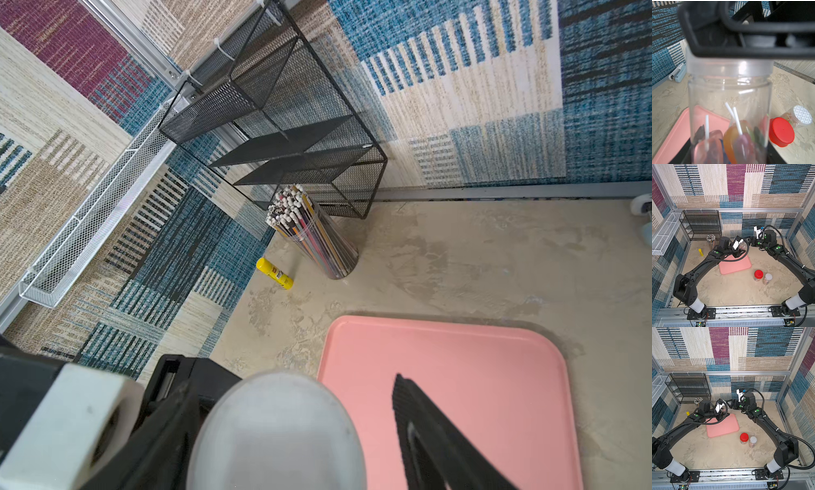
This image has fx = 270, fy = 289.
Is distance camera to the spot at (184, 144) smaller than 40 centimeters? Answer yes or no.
No
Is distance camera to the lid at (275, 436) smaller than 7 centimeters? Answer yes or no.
No
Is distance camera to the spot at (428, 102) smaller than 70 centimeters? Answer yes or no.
Yes
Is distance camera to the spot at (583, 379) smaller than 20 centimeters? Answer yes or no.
No
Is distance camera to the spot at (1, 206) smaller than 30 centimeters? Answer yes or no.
No
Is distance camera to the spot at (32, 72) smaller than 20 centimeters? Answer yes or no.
No
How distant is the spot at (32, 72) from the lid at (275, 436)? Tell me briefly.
They're about 71.7 centimeters apart.
